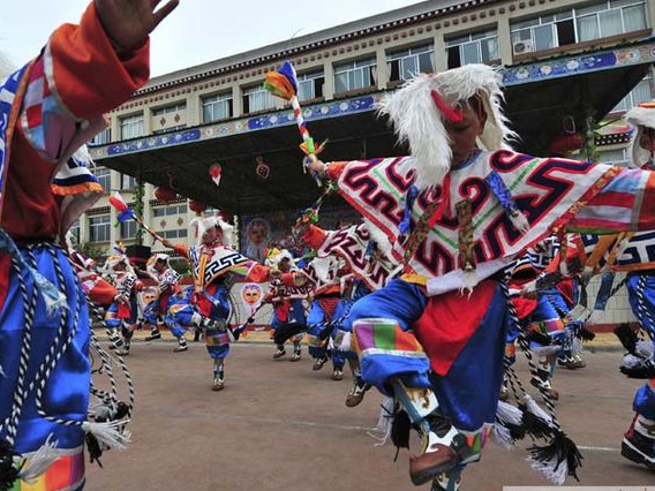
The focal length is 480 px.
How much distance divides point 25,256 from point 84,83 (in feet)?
1.94

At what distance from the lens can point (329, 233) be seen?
5.16 m

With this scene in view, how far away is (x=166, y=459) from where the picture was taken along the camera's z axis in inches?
122

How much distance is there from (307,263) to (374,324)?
20.8ft

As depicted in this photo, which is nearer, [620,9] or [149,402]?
[149,402]

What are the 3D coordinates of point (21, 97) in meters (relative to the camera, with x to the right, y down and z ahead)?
(-0.78, -0.38, 1.15)

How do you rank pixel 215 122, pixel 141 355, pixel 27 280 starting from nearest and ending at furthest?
pixel 27 280
pixel 141 355
pixel 215 122

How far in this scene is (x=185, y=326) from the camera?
860 cm

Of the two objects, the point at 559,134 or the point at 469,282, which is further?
the point at 559,134

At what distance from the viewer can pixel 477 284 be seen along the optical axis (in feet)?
6.99

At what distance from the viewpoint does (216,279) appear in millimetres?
6412

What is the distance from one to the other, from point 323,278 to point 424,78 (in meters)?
5.10

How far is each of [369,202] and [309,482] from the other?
1681 millimetres

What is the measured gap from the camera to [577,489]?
2652 millimetres

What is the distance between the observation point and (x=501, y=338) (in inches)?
86.4

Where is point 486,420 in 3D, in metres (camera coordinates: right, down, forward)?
(0.67, 0.75, 2.12)

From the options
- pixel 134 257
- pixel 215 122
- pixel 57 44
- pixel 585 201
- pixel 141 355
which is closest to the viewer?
pixel 57 44

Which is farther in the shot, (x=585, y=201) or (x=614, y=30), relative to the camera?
(x=614, y=30)

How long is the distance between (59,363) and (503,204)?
178 centimetres

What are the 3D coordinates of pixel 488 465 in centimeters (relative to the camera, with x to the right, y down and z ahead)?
(101, 140, 314)

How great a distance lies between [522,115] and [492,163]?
12813 millimetres

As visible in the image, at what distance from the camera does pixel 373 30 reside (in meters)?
22.0

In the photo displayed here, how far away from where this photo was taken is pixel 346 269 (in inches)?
249
